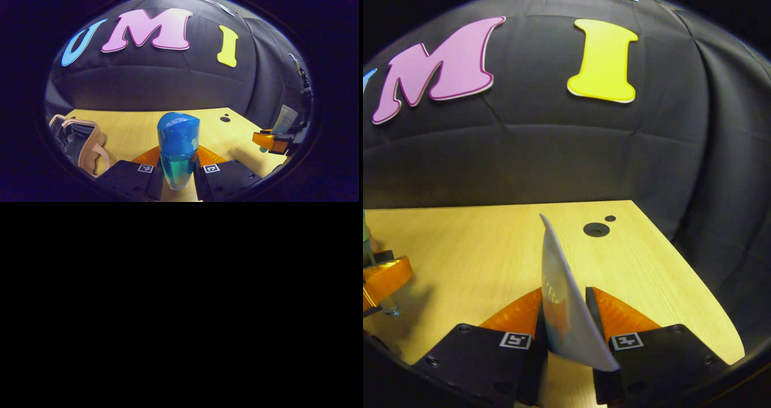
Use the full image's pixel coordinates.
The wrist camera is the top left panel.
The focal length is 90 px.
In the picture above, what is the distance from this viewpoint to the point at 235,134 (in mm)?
293

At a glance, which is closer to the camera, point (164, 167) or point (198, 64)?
point (164, 167)

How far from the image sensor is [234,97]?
475mm

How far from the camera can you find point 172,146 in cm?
9.1

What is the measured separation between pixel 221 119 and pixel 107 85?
0.569 m

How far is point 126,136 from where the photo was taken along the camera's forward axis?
0.857 feet

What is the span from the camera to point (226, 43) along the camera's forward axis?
29.2 cm

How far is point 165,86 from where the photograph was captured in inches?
14.31

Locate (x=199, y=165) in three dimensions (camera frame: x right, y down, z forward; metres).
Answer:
(0.022, 0.078, 0.073)

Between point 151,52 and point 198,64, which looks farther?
point 198,64

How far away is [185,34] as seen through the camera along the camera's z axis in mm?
255

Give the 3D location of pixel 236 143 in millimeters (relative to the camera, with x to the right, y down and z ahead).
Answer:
(211, 170, 250)

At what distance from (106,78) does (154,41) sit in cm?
26.2

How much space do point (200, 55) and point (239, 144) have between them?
16.52 inches

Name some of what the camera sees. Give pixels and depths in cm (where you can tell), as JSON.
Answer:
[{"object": "open pink suitcase", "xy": [81, 140]}, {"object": "blue bottle", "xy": [178, 146], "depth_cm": 9.1}, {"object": "wooden table", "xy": [134, 126], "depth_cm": 32.0}, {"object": "white tube", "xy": [285, 120]}, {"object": "black cloth wall", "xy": [168, 84], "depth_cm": 35.8}]

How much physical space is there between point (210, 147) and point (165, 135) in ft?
0.763

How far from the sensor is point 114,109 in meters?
0.388
